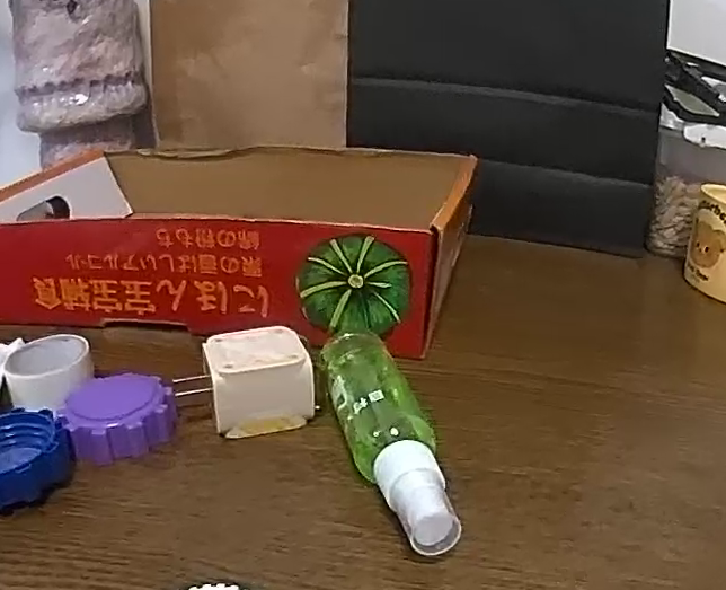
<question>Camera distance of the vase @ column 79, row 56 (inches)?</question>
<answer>About 23.1 inches.</answer>
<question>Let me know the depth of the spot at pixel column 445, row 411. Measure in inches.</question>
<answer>Close to 12.2 inches.</answer>
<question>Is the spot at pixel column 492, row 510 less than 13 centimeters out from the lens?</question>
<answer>No.</answer>
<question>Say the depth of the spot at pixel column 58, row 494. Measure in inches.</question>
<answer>Looks like 9.7 inches.</answer>
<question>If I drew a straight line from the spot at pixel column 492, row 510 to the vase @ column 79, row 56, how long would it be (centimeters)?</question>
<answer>55.5 centimeters or so.</answer>
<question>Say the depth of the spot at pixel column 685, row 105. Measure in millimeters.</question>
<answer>It's roughly 523 millimeters from the lens.</answer>
